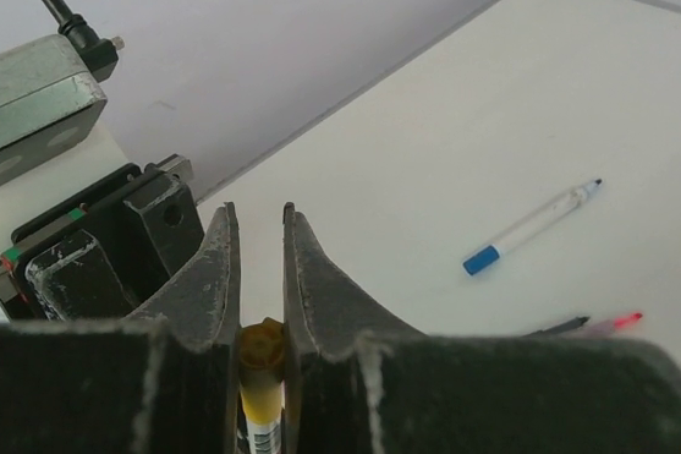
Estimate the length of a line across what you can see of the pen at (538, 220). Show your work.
Physical span ≈ 16.5 cm
Endpoints: (466, 269), (600, 179)
Span in the image = sqrt((600 - 466)^2 + (269 - 179)^2) = 161 px
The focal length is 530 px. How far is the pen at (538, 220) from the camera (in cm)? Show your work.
Distance from the camera = focal length * physical span / span in the image = 530 * 16.5 / 161 = 54.3 cm
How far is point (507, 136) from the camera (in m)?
0.601
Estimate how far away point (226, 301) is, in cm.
8.5
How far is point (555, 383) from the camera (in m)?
0.032
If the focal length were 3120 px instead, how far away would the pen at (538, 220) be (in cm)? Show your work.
Distance from the camera = focal length * physical span / span in the image = 3120 * 16.5 / 161 = 319.8 cm
